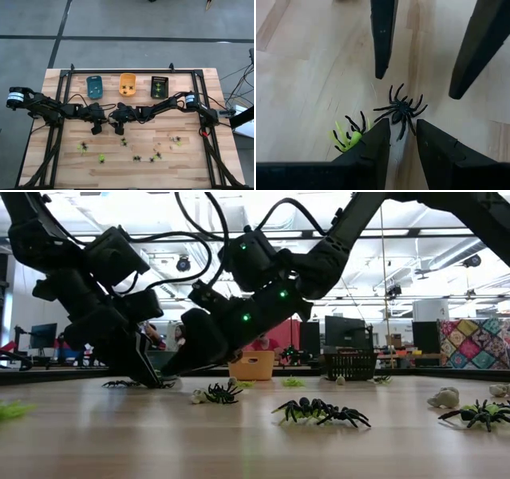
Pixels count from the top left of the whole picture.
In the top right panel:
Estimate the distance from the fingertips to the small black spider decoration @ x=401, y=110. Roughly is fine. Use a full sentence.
The fingertips are 1 cm from the small black spider decoration @ x=401, y=110.

